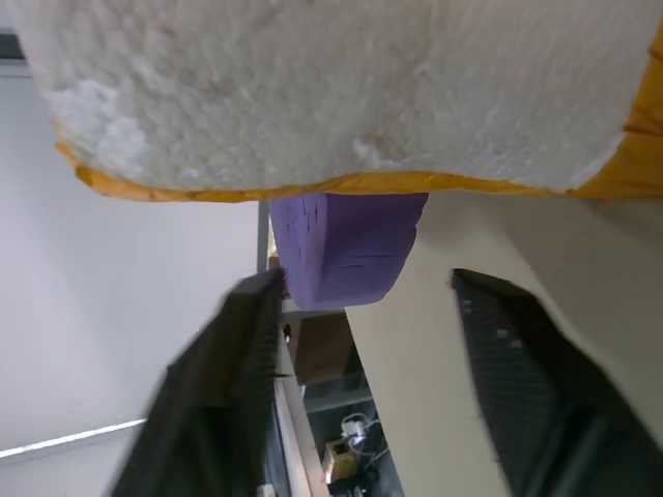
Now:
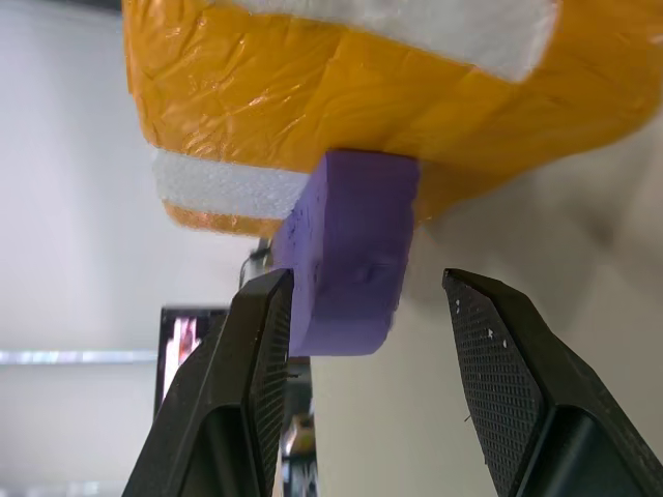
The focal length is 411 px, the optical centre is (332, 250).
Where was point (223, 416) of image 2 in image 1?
on the gripper
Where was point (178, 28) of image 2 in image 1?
moved
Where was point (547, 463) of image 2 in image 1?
on the gripper
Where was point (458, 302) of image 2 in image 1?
on the gripper
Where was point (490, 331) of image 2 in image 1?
on the gripper
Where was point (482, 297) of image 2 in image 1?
on the gripper
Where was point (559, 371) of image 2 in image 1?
on the gripper
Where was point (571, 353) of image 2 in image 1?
on the gripper
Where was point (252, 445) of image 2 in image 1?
on the gripper
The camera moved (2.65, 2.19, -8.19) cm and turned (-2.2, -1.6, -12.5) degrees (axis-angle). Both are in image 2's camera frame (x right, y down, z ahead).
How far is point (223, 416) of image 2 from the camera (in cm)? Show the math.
Match in image 1: it moves with the camera, so can't triangulate
Depth by eye ≈ 6.0 cm
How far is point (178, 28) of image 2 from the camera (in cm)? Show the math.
Match in image 1: it moved, so can't triangulate
Depth by eye ≈ 7.0 cm
